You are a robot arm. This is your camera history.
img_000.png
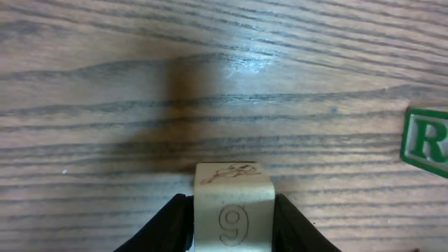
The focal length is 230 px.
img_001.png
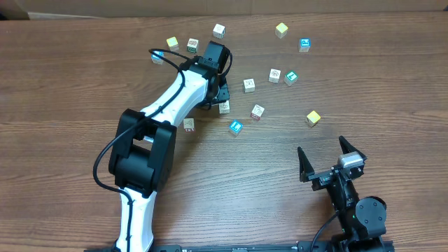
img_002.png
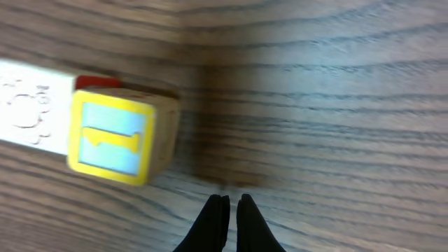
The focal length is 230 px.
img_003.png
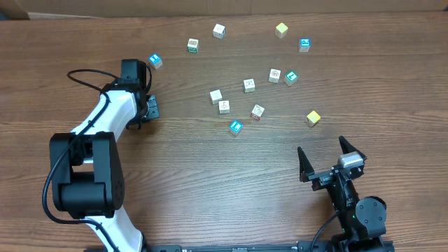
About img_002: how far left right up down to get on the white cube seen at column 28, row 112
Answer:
6.8 centimetres to the left, 4.2 centimetres up.
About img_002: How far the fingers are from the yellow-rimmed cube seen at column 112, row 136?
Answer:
5.1 centimetres.
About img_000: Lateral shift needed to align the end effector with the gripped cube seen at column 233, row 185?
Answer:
0.4 centimetres to the right.
